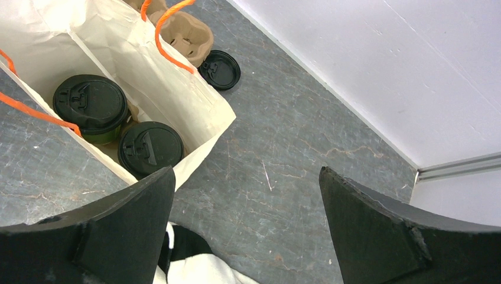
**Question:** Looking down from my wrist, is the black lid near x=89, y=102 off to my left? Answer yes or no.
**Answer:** Yes.

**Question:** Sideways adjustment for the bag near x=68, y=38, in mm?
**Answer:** Left: 204 millimeters.

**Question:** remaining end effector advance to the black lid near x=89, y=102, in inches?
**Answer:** 7.0 inches.

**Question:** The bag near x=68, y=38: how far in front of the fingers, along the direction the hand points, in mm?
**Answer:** 193 millimeters.

